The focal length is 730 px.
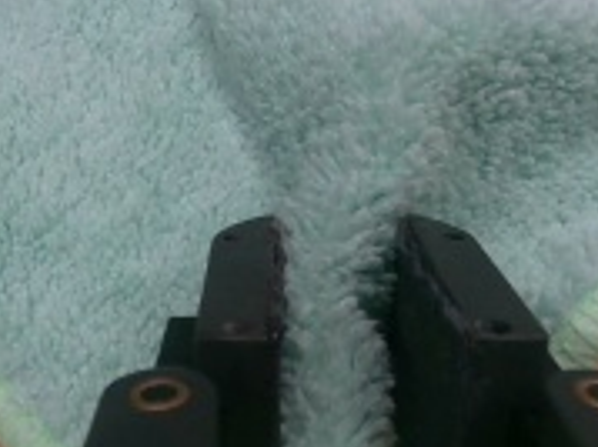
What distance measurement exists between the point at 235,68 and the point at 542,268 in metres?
0.06

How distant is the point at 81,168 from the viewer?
119 mm

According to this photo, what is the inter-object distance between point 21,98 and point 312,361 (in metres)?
0.08

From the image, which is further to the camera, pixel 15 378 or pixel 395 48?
pixel 395 48

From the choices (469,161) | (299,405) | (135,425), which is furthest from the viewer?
(469,161)

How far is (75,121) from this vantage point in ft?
0.42

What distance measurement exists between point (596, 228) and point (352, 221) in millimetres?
34

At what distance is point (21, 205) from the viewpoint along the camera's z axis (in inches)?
4.49

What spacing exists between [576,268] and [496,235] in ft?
0.04

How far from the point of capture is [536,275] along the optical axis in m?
0.10

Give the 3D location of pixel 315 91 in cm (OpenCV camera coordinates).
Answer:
(0.3, -2.1, 11.9)

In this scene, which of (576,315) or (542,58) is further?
(542,58)

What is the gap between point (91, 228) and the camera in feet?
0.35

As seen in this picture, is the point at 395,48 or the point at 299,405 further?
the point at 395,48

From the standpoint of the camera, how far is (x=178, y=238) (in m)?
0.10

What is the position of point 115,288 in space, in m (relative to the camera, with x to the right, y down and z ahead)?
(-0.025, 0.009, 0.100)

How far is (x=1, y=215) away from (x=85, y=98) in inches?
1.19

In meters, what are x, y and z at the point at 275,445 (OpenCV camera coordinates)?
(-0.002, 0.023, 0.073)

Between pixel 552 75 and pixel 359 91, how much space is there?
31mm

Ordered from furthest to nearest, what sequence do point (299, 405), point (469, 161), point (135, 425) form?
point (469, 161) → point (299, 405) → point (135, 425)

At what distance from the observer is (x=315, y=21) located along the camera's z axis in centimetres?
12.9

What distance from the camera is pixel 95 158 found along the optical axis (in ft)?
0.39

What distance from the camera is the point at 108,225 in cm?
10.8
